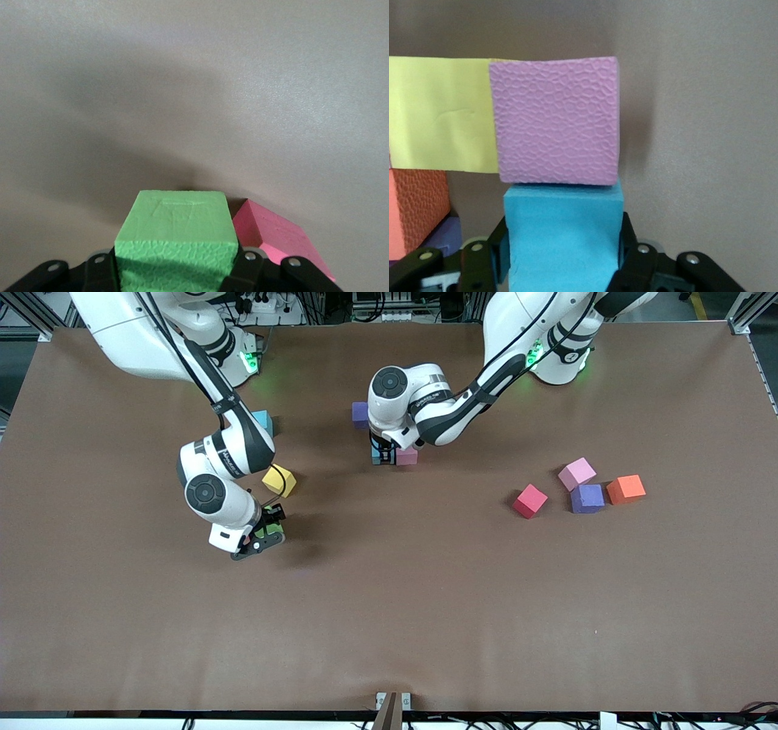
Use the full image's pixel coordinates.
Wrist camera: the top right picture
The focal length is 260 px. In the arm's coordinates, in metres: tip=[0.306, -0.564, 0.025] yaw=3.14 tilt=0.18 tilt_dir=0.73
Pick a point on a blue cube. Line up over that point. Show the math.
Blue cube: pixel (563, 235)
Where the gripper would land: (567, 231)
Gap right in the image ≈ 0.004 m
Gap up in the image ≈ 0.017 m
Image right, in the arm's axes = (cos(yaw), sin(yaw)) = (cos(3.14), sin(3.14)) = (-1.000, 0.002)
Image up, in the arm's axes = (-sin(yaw), cos(yaw)) = (-0.002, -1.000)
Move = gap right × image right + gap up × image up = 0.004 × (-1.000, 0.002) + 0.017 × (-0.002, -1.000) = (-0.004, -0.017) m
New position = tip + move = (0.306, -0.564) + (-0.004, -0.017) = (0.302, -0.581) m
Length of the move = √((-0.004)² + (-0.017)²) = 0.017 m
Lined up to begin with (within 0.02 m)? 0.017 < 0.02, so yes
